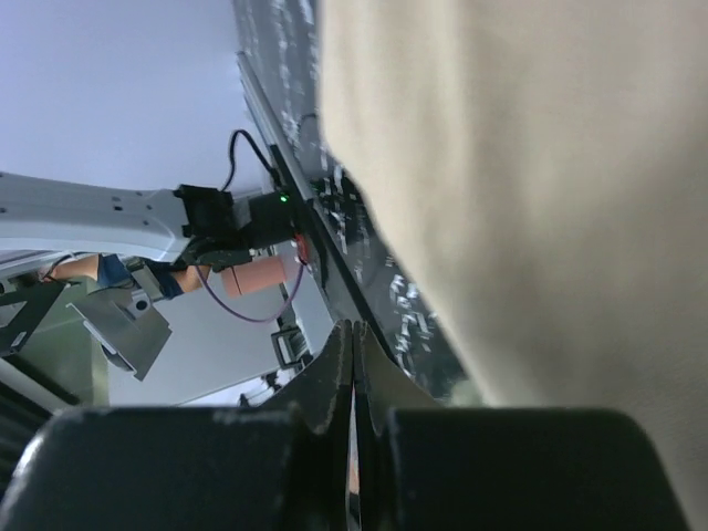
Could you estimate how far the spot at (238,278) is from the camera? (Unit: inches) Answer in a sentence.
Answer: In this image, the depth of the spot at (238,278) is roughly 36.4 in.
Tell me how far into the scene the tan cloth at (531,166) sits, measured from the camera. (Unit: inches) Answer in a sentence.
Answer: The camera is separated from the tan cloth at (531,166) by 3.5 in.
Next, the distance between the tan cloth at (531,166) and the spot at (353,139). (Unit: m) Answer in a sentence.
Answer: The estimated distance from the spot at (353,139) to the tan cloth at (531,166) is 0.093 m.
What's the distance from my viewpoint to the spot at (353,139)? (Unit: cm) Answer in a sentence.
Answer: From the viewpoint of this photo, the spot at (353,139) is 16.9 cm away.
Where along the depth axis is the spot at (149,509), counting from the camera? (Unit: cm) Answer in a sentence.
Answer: The distance from the camera to the spot at (149,509) is 3.0 cm.
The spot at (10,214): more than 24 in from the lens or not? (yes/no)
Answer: no
